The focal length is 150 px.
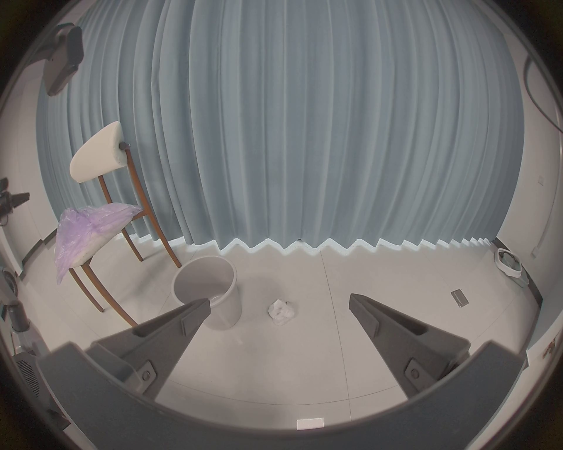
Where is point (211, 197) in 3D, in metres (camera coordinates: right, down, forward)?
(-0.346, -0.142, 0.712)

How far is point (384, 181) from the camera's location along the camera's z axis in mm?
661

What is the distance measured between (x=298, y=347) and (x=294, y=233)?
0.58 m

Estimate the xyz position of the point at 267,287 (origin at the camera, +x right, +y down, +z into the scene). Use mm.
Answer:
(-61, 287, 678)

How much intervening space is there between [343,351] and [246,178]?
31.83 inches

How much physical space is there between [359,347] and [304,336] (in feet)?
0.69

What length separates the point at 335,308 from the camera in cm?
57.1

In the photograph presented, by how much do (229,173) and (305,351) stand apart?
82.4 centimetres

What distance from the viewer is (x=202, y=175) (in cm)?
63.7

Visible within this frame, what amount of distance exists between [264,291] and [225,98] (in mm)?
877

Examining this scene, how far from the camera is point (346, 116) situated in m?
0.52

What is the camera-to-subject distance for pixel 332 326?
506mm

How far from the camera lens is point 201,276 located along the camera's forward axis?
21.50 inches

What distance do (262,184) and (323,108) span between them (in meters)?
0.45

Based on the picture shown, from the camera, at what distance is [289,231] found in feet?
2.79

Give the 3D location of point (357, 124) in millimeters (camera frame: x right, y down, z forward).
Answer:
(336, -441, 540)

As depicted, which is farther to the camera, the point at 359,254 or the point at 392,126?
the point at 359,254

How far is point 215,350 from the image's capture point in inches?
16.95

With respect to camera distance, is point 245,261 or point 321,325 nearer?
point 321,325

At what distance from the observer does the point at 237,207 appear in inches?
31.07
